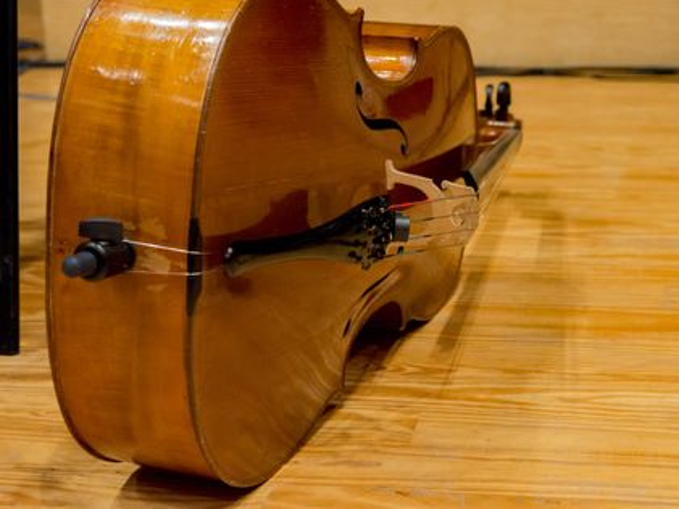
The physical width of the cello comes out to 0.45 meters.
